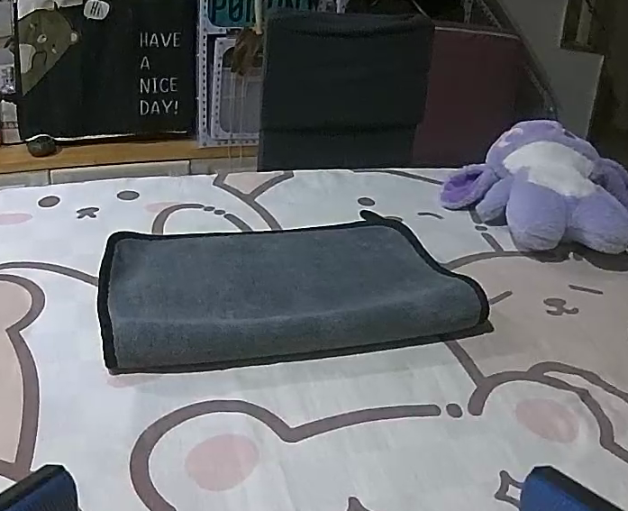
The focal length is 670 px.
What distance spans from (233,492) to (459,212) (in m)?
0.472

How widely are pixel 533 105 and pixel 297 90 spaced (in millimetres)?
1503

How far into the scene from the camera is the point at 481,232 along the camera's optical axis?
0.713 metres

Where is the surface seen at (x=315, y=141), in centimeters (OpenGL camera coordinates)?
(0.4, 24.9, -146.3)

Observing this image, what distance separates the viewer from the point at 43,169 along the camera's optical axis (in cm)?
214.9

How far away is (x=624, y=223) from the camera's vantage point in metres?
0.645

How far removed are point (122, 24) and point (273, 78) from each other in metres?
1.018

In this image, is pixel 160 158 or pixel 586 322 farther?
pixel 160 158

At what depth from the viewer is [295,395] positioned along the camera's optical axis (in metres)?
0.460

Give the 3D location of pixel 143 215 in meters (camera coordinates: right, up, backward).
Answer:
(-0.176, 0.042, -0.682)

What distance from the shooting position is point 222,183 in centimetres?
76.9

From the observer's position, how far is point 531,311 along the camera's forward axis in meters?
0.583

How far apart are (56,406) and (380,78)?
3.841 feet

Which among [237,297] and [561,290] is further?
[561,290]

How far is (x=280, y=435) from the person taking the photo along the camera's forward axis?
42.2 centimetres

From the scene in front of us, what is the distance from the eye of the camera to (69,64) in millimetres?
2125

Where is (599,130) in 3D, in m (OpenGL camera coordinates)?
(1.397, 0.634, -3.063)

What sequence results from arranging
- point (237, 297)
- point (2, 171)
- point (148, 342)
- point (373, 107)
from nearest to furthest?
point (148, 342) → point (237, 297) → point (373, 107) → point (2, 171)

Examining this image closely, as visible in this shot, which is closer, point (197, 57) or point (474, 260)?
point (474, 260)

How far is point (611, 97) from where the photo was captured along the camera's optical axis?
3.061 m

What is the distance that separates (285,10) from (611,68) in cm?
223.9

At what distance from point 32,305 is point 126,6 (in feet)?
5.954

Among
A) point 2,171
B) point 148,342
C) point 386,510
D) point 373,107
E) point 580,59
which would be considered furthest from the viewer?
point 580,59
